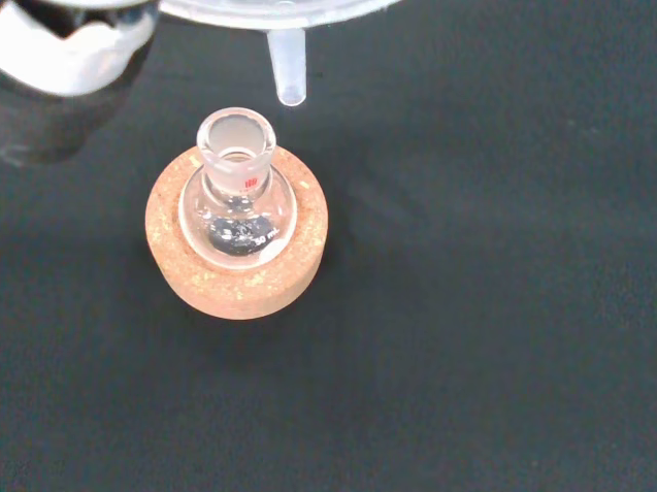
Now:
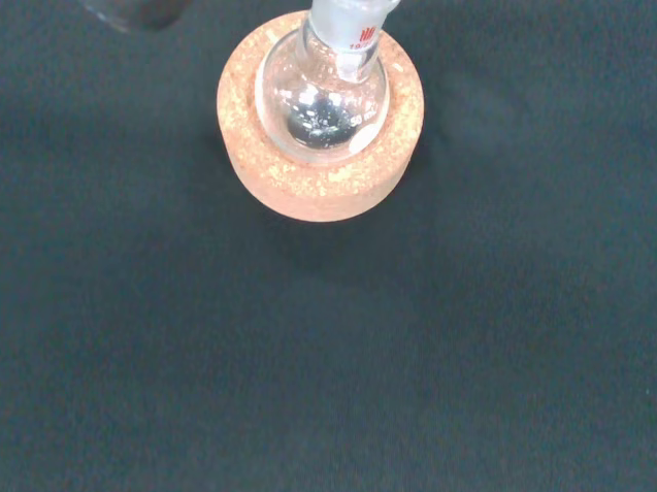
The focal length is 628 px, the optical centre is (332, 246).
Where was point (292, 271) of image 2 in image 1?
[216, 367]
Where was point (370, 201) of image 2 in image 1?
[285, 301]
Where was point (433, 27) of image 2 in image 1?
[339, 144]
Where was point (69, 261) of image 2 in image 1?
[8, 367]
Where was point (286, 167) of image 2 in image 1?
[207, 275]
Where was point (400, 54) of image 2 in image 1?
[306, 173]
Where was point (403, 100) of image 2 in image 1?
[310, 213]
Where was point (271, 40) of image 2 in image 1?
[194, 165]
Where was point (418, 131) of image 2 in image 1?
[323, 239]
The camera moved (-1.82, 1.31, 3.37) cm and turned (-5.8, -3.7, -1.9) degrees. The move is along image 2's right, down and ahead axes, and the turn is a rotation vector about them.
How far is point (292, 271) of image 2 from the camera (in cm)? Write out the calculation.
Match in image 1: (216, 367)
Lens distortion: small
Corrected for the turn = (216, 367) rotated by (5.8, 3.7, 1.9) degrees = (256, 298)
Disparity in x = 256 − 292 = -36 px
Pixels from centre = 256 − 332 = -76 px
Depth = (focal length × move right − pixels from centre × move ahead) ÷ disparity = (628 × (-1.82) − (-76) × 3.37) ÷ (-36) = (-1142.96 − (-256.12)) ÷ (-36) = -886.84 ÷ (-36) = 24.6 cm
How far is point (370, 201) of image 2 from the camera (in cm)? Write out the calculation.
Match in image 1: (285, 301)
Lens distortion: small
Corrected for the turn = (285, 301) rotated by (5.8, 3.7, 1.9) degrees = (325, 236)
Disparity in x = 325 − 370 = -45 px
Pixels from centre = 325 − 332 = -7 px
Depth = (focal length × move right − pixels from centre × move ahead) ÷ disparity = (628 × (-1.82) − (-7) × 3.37) ÷ (-45) = (-1142.96 − (-23.59)) ÷ (-45) = -1119.37 ÷ (-45) = 24.9 cm
